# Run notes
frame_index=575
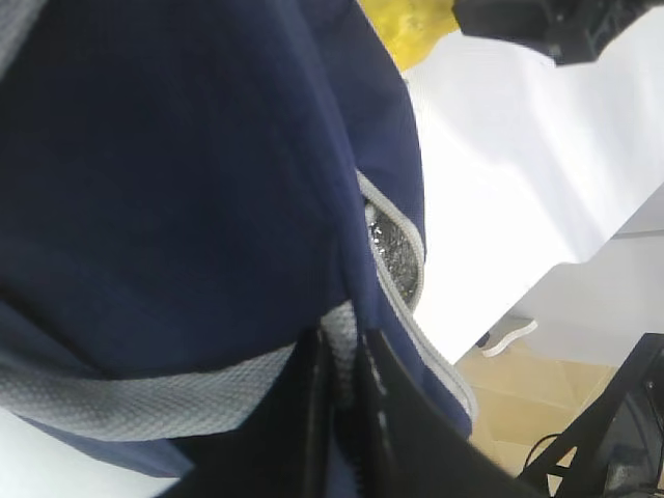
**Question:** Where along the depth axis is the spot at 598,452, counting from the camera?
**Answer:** 57.3 cm

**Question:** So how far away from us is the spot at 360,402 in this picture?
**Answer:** 9.3 cm

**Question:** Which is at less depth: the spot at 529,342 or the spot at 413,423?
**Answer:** the spot at 413,423

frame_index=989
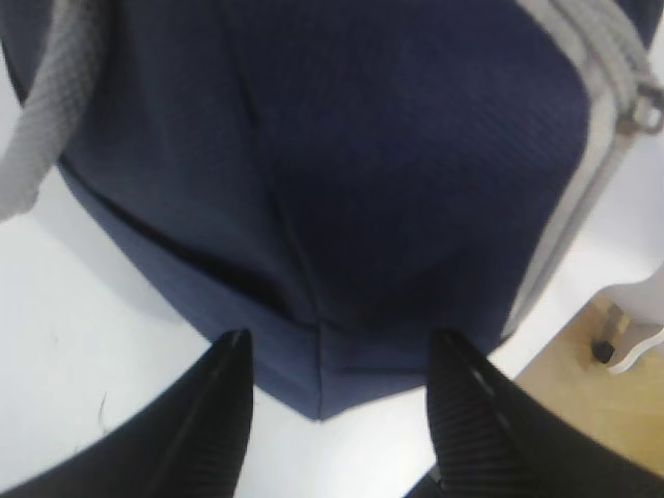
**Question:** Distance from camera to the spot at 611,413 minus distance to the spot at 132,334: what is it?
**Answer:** 109.8 cm

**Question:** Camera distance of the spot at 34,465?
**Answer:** 26.4 cm

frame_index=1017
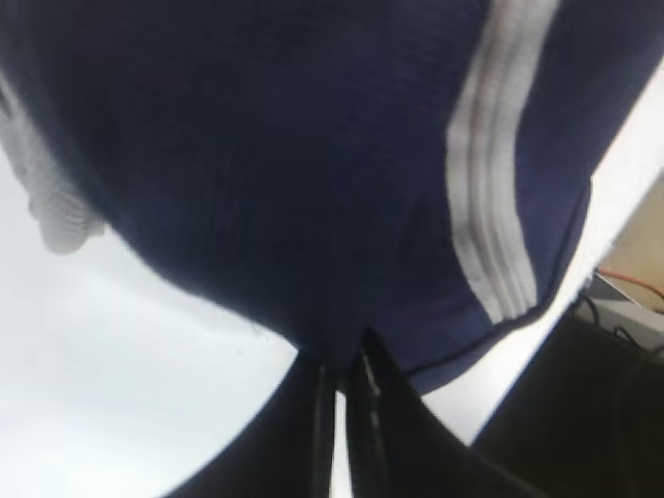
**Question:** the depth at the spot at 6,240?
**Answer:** 32.3 cm

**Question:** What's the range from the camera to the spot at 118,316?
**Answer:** 31.9 cm

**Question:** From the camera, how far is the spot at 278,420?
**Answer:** 7.9 cm

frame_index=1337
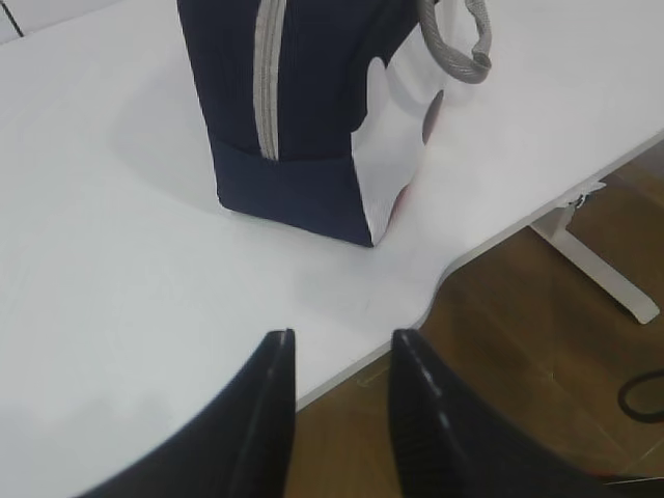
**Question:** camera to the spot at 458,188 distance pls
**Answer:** 44.9 cm

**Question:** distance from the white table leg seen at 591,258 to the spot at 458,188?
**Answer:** 94.7 cm

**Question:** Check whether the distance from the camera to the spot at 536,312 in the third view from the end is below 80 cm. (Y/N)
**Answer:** Y

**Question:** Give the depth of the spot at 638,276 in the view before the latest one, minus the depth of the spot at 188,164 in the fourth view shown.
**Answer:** 71.4 cm

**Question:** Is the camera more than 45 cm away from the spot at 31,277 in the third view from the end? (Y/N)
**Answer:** N

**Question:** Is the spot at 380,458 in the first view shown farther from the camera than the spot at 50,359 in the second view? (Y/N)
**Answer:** N

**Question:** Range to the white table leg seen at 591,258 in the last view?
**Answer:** 123.7 cm

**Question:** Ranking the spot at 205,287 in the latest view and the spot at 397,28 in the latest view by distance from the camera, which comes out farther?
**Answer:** the spot at 205,287 in the latest view

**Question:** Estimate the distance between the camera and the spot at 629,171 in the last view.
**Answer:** 142.4 cm

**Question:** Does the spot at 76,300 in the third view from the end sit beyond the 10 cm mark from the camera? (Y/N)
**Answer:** Y

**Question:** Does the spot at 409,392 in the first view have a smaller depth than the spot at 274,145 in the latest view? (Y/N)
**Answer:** Y

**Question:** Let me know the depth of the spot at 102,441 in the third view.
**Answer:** 31.4 cm

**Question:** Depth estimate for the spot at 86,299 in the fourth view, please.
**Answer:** 40.9 cm

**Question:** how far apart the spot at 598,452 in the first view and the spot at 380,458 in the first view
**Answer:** 61.9 cm

